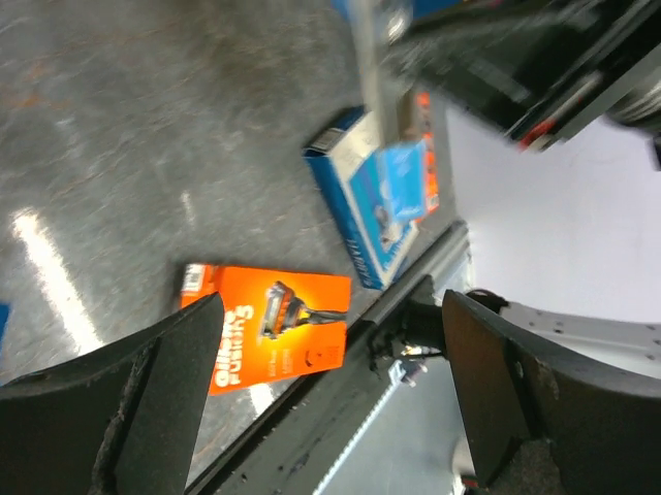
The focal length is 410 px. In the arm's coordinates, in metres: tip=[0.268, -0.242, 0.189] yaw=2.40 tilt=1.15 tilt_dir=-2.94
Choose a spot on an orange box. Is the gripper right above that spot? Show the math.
Orange box: pixel (285, 317)
Spot straight below the gripper: (107, 270)
Error right in the picture ≈ 0.147 m
Error up in the picture ≈ -0.054 m
Picture right, in the arm's axes = (cos(yaw), sin(yaw)) = (cos(2.40), sin(2.40)) = (-0.737, 0.675)
Picture up, in the arm's axes = (-sin(yaw), cos(yaw)) = (-0.675, -0.737)
Move = error right · picture right + error up · picture up = 0.147 · (-0.737, 0.675) + (-0.054) · (-0.675, -0.737) = (-0.072, 0.139) m
Goal = tip + move = (0.268, -0.242) + (-0.072, 0.139) = (0.196, -0.103) m
Length of the move = √((-0.072)² + 0.139²) = 0.157 m
Lined up (within 0.02 m)? 0.157 ≥ 0.02, so no
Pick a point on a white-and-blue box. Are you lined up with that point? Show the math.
White-and-blue box: pixel (341, 157)
Spot straight below the gripper: (107, 270)
Error right in the picture ≈ 0.217 m
Error up in the picture ≈ 0.100 m
Picture right, in the arm's axes = (cos(yaw), sin(yaw)) = (cos(2.40), sin(2.40)) = (-0.737, 0.675)
Picture up, in the arm's axes = (-sin(yaw), cos(yaw)) = (-0.675, -0.737)
Move = error right · picture right + error up · picture up = 0.217 · (-0.737, 0.675) + 0.100 · (-0.675, -0.737) = (-0.227, 0.073) m
Goal = tip + move = (0.268, -0.242) + (-0.227, 0.073) = (0.041, -0.169) m
Length of the move = √((-0.227)² + 0.073²) = 0.238 m
Lined up (within 0.02 m)? 0.238 ≥ 0.02, so no
